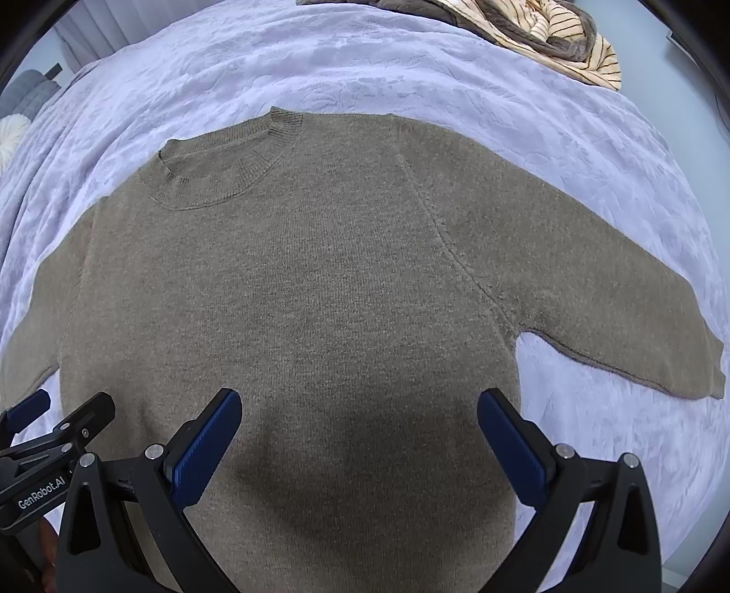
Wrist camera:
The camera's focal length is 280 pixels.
the surface at x=351, y=368 to the surface at x=388, y=261 straight line - 0.068 metres
straight-line distance the surface at x=334, y=103 to the surface at x=513, y=366 - 0.248 metres
the surface at x=513, y=366 distance from viewpoint - 0.146 metres
more distant: the surface at x=334, y=103 or the surface at x=388, y=261 - the surface at x=334, y=103
estimated 3D distance, the surface at x=200, y=464 to the surface at x=324, y=94 - 0.279 metres
larger camera distance the surface at x=383, y=252 or the surface at x=324, y=94 - the surface at x=324, y=94
depth to the surface at x=200, y=464 - 0.073 metres
the surface at x=351, y=368 depth estimate - 0.152 metres
